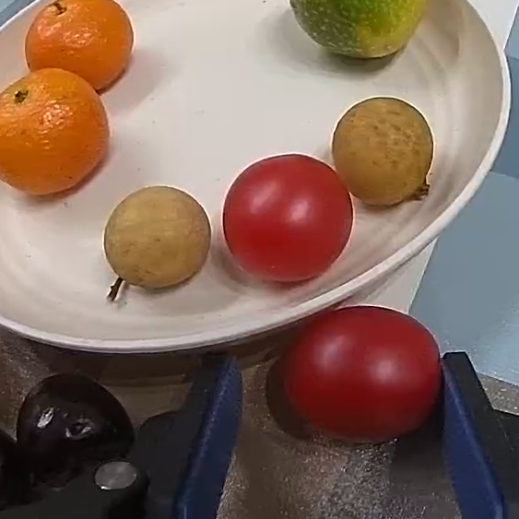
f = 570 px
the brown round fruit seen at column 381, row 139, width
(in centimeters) Best guess: 3.0 centimeters.
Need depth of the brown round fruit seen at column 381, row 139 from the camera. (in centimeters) 16.0 centimeters from the camera.
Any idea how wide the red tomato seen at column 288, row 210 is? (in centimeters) It measures about 3.4 centimeters.
